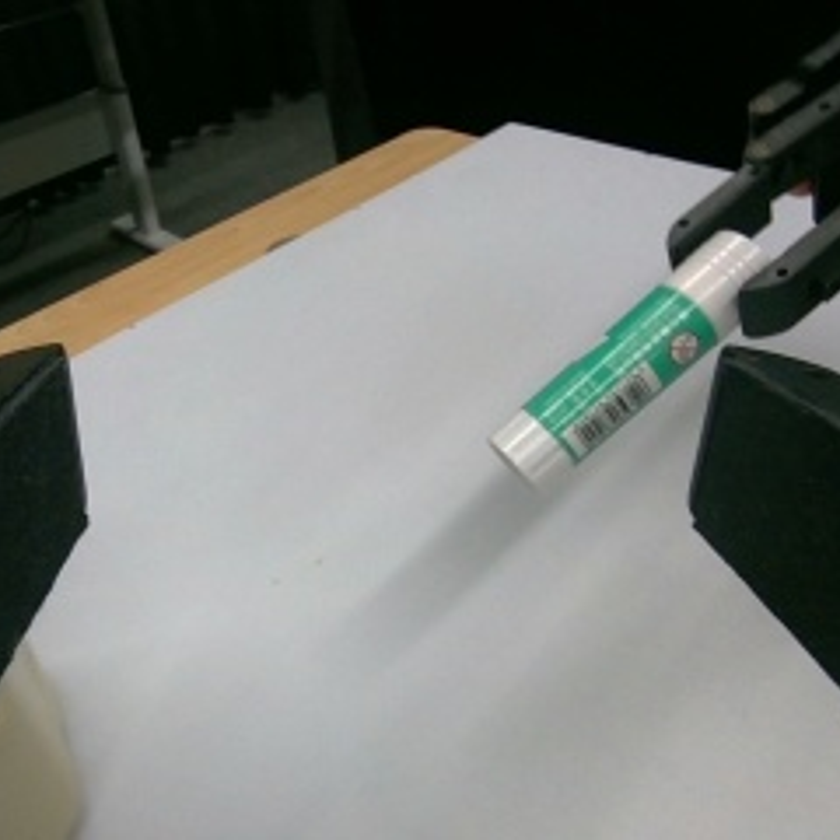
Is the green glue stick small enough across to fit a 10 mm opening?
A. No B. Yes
A
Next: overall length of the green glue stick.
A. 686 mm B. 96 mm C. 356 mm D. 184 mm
B
